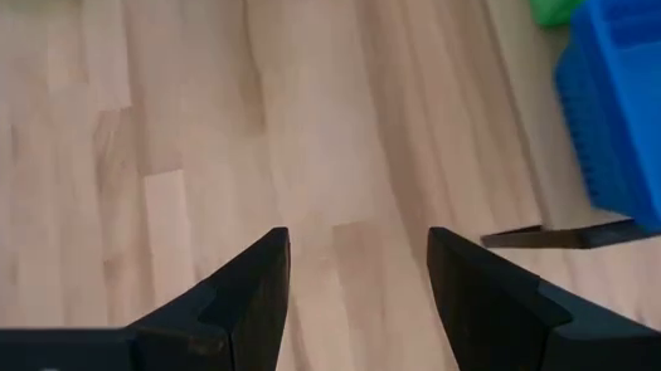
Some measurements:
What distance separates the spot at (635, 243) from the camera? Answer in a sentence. It's 0.380 meters away.
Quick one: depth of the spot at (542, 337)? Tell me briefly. Estimated at 0.062 meters.
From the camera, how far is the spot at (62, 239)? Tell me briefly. About 0.416 meters.
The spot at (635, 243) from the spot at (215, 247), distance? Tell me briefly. Roughly 0.396 meters in a straight line.
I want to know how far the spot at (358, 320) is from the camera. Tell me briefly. Maybe 0.387 meters.
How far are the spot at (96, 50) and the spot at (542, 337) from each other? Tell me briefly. Best guess: 0.509 meters.
